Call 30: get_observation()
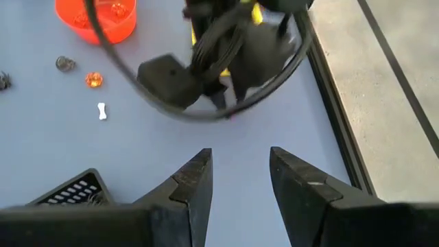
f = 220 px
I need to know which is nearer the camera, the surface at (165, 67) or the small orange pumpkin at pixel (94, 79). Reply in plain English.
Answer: Of the surface at (165, 67) and the small orange pumpkin at pixel (94, 79), the camera is closer to the surface at (165, 67).
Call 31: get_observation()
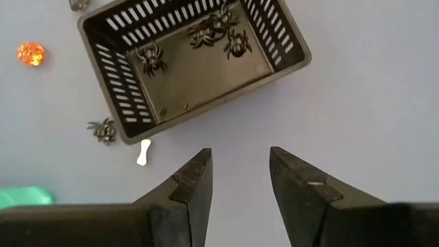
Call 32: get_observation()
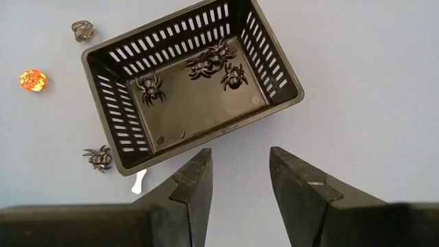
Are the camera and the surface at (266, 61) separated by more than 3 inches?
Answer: Yes.
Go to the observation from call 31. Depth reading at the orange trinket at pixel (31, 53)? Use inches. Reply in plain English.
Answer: Seen from the camera, the orange trinket at pixel (31, 53) lies at a depth of 9.1 inches.
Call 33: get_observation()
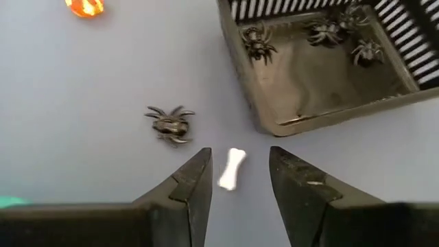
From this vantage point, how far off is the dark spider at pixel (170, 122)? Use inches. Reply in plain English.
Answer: Seen from the camera, the dark spider at pixel (170, 122) lies at a depth of 5.6 inches.
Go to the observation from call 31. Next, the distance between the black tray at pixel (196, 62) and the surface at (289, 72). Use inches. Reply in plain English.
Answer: Straight-line distance, the black tray at pixel (196, 62) to the surface at (289, 72): 3.9 inches.
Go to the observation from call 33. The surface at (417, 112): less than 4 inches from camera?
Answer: No.
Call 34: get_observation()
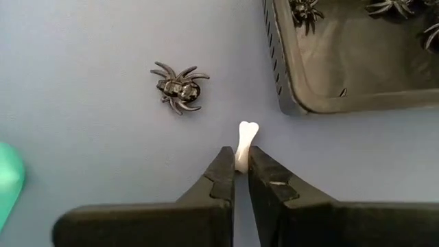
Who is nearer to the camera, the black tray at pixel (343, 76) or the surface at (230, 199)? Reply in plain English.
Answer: Looking at the black tray at pixel (343, 76) and the surface at (230, 199), the camera sits closer to the surface at (230, 199).
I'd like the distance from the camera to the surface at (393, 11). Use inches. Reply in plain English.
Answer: The distance between the lens and the surface at (393, 11) is 5.3 inches.
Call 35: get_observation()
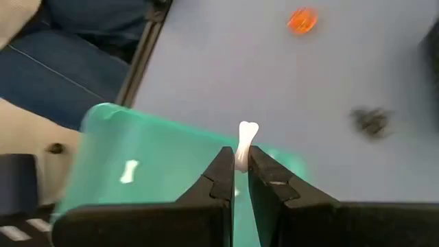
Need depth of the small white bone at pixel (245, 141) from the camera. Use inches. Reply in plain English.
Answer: Looking through the camera, the small white bone at pixel (245, 141) is about 4.3 inches away.
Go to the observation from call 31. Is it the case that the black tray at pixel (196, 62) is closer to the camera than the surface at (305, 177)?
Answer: No.
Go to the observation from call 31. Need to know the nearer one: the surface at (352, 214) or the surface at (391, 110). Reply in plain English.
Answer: Between the surface at (352, 214) and the surface at (391, 110), the one closer to the camera is the surface at (352, 214).
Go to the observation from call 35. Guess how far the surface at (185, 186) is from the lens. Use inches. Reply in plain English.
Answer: The range from the camera to the surface at (185, 186) is 9.1 inches.
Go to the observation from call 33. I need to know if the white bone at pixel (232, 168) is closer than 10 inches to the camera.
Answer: Yes.
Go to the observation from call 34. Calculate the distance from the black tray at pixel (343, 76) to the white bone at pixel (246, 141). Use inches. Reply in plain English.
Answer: From the black tray at pixel (343, 76) to the white bone at pixel (246, 141) it is 2.7 inches.
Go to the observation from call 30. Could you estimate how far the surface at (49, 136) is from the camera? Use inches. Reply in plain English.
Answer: The distance between the camera and the surface at (49, 136) comes out to 12.2 inches.
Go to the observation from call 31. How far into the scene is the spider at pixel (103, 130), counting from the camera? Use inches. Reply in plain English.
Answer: The spider at pixel (103, 130) is at a depth of 8.8 inches.
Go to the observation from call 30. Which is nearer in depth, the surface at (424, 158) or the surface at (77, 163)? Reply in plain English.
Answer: The surface at (424, 158) and the surface at (77, 163) differ in depth, and the closer of them is the surface at (77, 163).
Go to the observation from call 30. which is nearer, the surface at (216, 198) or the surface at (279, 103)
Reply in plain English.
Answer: Weighing the surface at (216, 198) against the surface at (279, 103) for camera distance, the nearer is the surface at (216, 198).
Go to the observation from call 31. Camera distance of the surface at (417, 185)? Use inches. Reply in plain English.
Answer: From the look of it, the surface at (417, 185) is 8.0 inches from the camera.
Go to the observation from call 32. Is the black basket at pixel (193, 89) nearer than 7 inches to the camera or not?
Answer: No.
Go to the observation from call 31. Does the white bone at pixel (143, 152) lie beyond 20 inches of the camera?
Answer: No.
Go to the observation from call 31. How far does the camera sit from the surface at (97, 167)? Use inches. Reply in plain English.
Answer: Relative to the camera, the surface at (97, 167) sits at a depth of 8.9 inches.
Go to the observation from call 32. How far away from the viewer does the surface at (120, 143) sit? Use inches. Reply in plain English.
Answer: Relative to the camera, the surface at (120, 143) sits at a depth of 7.2 inches.
